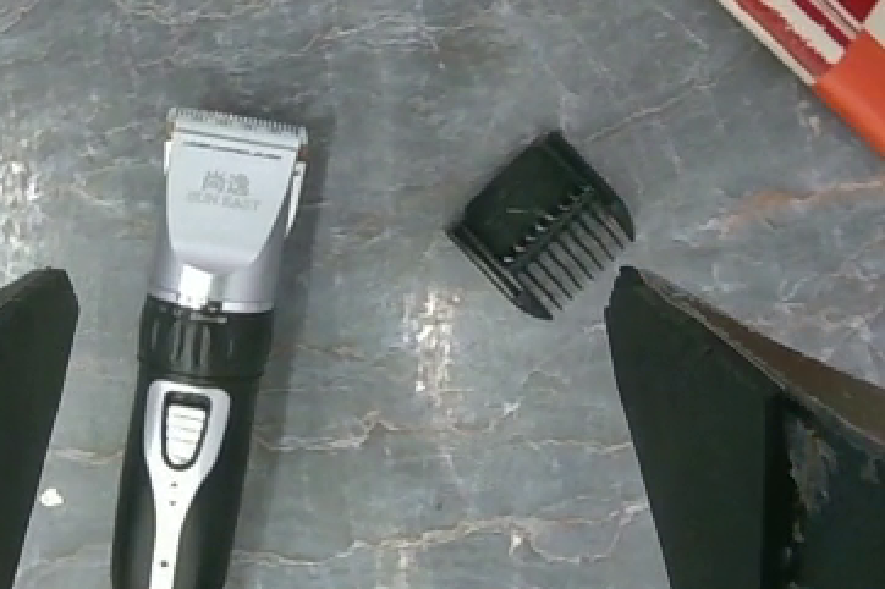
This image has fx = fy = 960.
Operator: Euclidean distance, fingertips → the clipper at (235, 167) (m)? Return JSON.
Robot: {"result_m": 0.146}
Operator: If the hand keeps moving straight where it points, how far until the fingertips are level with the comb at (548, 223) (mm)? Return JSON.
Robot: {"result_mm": 105}
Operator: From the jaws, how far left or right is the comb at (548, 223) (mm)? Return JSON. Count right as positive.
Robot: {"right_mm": 66}
